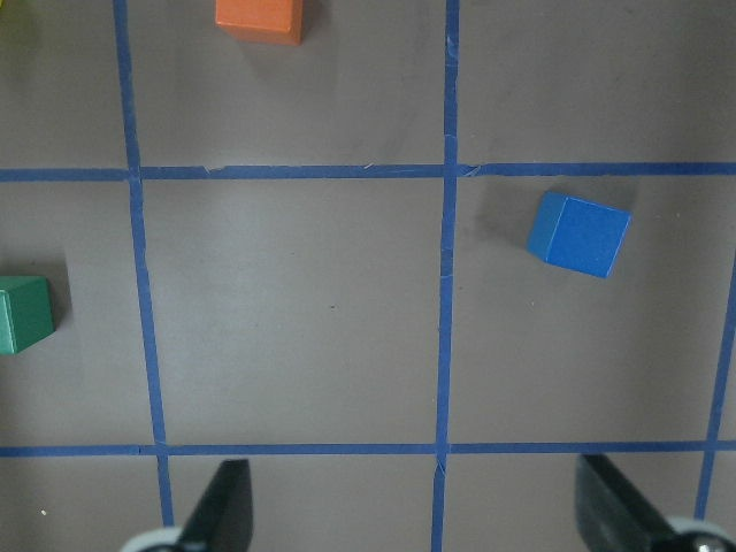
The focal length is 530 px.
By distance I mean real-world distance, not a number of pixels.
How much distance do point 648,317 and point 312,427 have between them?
0.30m

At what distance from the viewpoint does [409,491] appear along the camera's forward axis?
0.48m

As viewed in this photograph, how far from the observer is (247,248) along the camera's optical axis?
428 mm

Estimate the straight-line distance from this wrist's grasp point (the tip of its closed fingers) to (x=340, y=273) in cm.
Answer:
28.2

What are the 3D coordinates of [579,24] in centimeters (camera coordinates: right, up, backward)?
(15.3, 18.4, -39.1)

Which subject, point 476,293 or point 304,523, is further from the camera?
point 304,523

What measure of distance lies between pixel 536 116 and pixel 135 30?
305 mm

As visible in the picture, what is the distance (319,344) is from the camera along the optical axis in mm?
447

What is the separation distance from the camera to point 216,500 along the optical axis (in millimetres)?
122

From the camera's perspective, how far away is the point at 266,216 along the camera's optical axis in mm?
423

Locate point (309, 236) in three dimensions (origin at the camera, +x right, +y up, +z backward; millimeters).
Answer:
(-48, 32, -426)

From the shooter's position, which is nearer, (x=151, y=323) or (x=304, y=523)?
(x=151, y=323)

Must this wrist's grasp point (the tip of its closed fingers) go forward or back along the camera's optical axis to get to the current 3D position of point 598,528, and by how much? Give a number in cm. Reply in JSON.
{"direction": "back", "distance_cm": 3.0}

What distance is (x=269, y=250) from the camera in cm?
42.9

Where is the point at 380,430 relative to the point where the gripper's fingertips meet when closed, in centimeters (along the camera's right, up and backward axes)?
(-0.3, -7.7, -30.5)

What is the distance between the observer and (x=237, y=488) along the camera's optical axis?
0.432 feet

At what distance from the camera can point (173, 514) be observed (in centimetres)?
48.4

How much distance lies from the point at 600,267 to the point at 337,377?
8.86 inches

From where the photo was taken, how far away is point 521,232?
42.6cm

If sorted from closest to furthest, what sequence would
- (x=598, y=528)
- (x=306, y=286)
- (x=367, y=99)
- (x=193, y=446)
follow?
1. (x=598, y=528)
2. (x=367, y=99)
3. (x=306, y=286)
4. (x=193, y=446)

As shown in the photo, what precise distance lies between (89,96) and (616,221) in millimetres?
397

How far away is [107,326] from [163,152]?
152 mm

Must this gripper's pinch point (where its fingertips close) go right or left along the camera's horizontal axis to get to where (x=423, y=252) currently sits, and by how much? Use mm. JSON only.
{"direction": "right", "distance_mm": 31}

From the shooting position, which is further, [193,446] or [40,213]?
[193,446]

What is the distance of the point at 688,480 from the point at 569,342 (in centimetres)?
17.6

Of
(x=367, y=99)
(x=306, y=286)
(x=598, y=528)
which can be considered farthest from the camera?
(x=306, y=286)

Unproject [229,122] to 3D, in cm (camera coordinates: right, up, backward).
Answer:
(-10.7, 11.7, -40.7)
